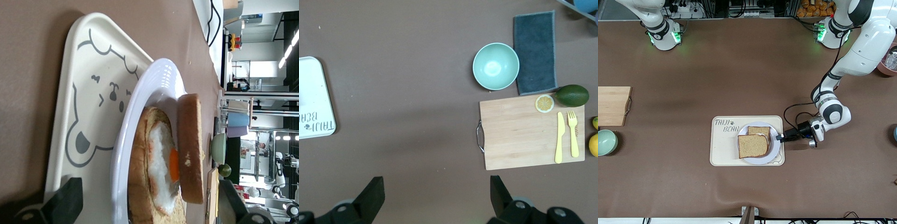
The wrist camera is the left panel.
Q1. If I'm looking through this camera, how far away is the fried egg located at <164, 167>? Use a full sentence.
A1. Measured from the camera, the fried egg located at <164, 167> is 20.8 centimeters away.

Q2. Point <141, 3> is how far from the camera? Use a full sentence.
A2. Point <141, 3> appears at a camera distance of 26.5 centimeters.

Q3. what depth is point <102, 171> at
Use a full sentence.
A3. The depth at point <102, 171> is 20.1 centimeters.

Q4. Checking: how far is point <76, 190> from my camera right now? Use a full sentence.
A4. The distance from the camera to point <76, 190> is 14.6 centimeters.

